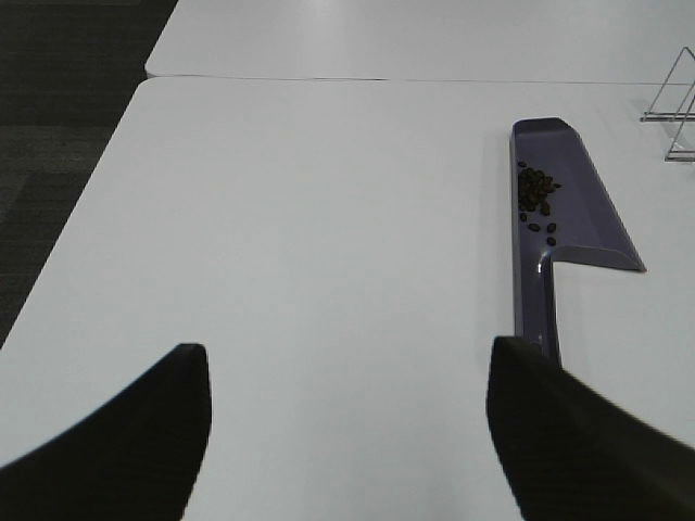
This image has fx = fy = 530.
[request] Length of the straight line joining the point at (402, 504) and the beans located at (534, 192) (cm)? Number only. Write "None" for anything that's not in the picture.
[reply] 31
